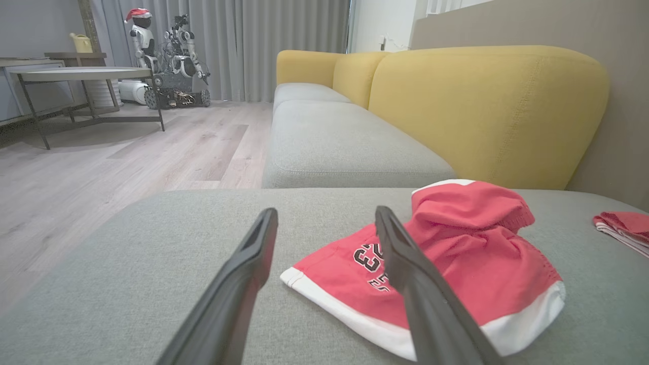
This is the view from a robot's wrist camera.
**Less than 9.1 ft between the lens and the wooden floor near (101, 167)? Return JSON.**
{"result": true}

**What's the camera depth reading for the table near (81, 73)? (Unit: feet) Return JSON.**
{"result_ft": 4.8}

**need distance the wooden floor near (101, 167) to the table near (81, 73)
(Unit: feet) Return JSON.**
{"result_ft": 2.2}

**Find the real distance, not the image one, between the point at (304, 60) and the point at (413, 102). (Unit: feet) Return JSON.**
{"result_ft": 6.6}

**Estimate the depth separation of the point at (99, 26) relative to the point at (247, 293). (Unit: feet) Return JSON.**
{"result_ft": 8.5}

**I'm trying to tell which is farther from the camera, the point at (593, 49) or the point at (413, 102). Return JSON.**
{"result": "point at (413, 102)"}

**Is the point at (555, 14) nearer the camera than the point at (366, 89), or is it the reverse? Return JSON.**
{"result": "point at (555, 14)"}

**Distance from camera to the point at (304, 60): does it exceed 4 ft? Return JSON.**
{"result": true}

